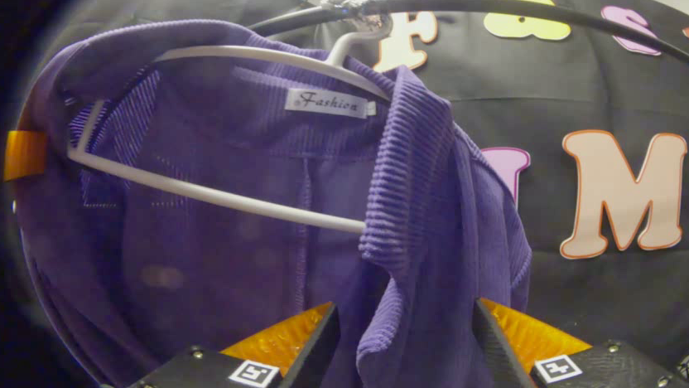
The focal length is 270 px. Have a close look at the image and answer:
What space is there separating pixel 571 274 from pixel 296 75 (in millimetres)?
622

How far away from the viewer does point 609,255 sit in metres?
0.323

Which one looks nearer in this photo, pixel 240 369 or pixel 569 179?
pixel 240 369

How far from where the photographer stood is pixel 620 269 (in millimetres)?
301

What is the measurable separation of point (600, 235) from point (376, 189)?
0.551m

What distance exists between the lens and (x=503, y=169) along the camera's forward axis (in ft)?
1.573

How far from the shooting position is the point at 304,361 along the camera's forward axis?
0.080 m

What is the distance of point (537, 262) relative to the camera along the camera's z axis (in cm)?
43.2

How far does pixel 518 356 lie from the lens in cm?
6.2

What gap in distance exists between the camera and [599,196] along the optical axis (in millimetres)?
334

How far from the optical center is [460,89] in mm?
545

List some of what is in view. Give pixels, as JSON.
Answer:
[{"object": "purple garment", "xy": [244, 222]}]

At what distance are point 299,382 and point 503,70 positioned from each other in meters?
0.701

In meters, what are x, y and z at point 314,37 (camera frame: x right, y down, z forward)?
(-0.159, -0.691, 0.870)

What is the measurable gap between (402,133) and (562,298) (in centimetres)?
59.1

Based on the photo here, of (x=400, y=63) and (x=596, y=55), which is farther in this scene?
(x=400, y=63)

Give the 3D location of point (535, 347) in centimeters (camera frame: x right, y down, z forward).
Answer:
(6.8, 6.8, 6.4)

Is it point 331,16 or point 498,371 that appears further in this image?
point 331,16
